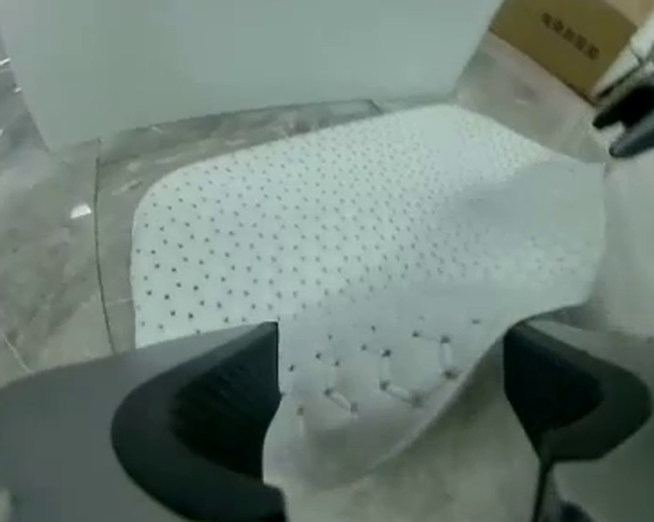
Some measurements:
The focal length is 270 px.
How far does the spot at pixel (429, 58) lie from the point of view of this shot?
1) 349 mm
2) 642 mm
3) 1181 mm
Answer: 1)
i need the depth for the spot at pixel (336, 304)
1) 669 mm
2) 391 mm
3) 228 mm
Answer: 3)
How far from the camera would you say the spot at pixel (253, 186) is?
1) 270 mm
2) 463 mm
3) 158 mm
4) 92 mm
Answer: 1)
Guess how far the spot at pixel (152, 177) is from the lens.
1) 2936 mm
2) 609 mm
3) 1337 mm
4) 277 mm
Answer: 4)
